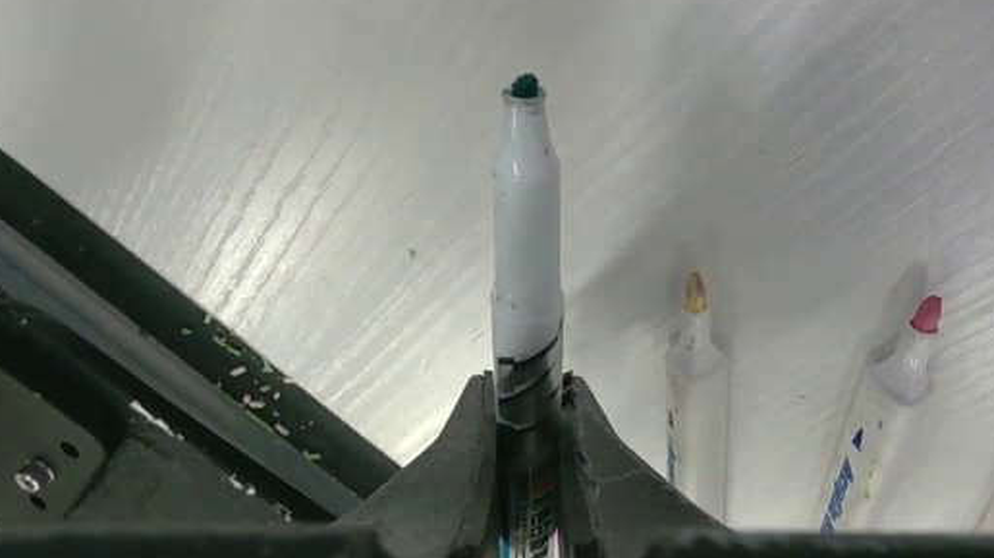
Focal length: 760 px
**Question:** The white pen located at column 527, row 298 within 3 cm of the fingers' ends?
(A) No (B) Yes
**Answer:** A

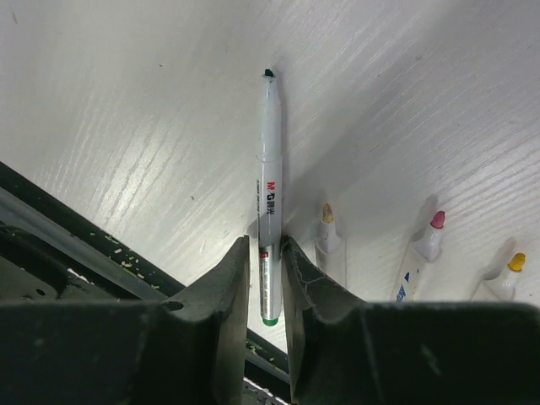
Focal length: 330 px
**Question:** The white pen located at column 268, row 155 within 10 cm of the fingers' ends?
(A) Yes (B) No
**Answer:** A

